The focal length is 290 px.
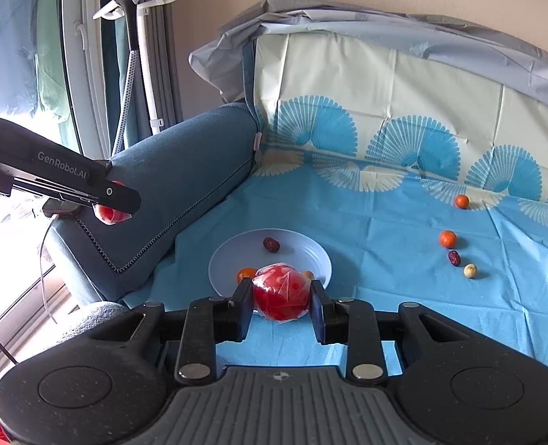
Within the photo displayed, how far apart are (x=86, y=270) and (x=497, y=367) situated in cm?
45.1

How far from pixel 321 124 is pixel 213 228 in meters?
0.416

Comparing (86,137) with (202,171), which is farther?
(86,137)

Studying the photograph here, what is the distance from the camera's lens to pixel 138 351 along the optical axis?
63 millimetres

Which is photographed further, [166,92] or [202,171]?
[166,92]

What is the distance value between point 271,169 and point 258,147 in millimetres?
74

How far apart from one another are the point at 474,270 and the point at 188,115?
45.40 inches

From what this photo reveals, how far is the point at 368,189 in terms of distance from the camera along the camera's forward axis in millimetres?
701

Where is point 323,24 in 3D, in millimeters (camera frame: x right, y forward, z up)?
(128, 646, 526)

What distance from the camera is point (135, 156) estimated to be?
1.675 feet

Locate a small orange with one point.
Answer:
(246,275)

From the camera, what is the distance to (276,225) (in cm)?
59.2

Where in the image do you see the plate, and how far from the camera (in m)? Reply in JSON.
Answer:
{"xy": [304, 247], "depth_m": 0.511}

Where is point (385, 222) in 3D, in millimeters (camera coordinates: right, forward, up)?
(235, 589, -1)

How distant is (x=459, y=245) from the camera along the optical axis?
510mm

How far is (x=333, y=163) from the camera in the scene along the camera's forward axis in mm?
796

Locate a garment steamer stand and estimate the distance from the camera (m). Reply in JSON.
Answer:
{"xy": [136, 53], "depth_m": 0.729}

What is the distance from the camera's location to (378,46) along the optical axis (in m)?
0.635

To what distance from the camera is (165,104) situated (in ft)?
3.459

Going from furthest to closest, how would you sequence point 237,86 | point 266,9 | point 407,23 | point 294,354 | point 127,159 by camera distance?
point 237,86 > point 266,9 > point 407,23 > point 127,159 > point 294,354
